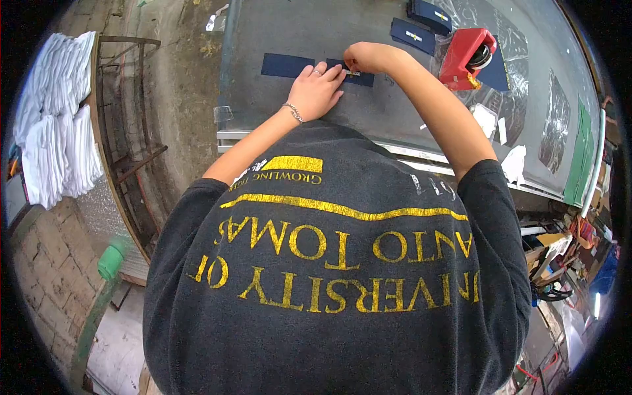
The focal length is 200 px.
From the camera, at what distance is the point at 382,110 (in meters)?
0.422

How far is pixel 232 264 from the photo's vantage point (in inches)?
5.34

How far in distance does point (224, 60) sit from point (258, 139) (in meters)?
0.242

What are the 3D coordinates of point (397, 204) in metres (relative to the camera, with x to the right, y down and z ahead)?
(0.072, 0.009, 0.171)

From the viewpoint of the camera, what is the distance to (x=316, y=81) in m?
0.329

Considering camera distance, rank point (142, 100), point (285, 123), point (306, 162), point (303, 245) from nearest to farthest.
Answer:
point (303, 245) < point (306, 162) < point (285, 123) < point (142, 100)

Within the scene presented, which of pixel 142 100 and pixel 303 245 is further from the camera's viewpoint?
pixel 142 100

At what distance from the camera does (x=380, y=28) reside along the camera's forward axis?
324mm

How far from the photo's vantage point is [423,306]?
0.121 metres

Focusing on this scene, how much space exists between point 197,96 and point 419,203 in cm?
136.2

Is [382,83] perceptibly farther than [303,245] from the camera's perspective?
Yes

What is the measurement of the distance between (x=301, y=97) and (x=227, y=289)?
32.3 cm

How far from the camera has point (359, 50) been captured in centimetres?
28.0

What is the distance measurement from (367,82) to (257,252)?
16.20 inches

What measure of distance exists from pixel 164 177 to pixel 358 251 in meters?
1.661

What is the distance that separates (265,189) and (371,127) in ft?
1.163

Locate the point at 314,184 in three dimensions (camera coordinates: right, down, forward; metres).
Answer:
(-0.003, -0.009, 0.176)

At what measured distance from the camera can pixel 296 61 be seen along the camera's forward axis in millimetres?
366

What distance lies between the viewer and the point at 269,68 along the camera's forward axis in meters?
0.367

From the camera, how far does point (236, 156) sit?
0.295 m

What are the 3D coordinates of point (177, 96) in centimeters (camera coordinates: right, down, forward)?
(-93.1, -65.3, 98.7)

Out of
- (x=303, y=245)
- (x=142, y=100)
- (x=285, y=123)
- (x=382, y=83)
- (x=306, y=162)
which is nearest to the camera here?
(x=303, y=245)
